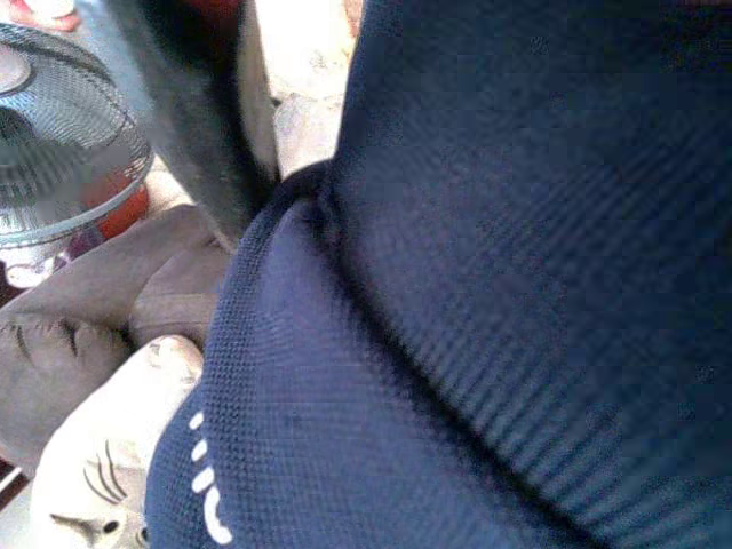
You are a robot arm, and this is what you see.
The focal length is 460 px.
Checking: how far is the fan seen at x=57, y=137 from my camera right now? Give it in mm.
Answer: 545 mm
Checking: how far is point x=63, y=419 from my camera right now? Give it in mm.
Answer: 580 mm
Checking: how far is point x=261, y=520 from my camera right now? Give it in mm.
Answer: 60 mm
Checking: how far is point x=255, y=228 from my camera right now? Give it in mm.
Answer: 75 mm
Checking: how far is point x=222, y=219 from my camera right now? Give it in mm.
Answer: 81 mm
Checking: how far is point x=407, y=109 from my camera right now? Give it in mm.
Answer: 61 mm
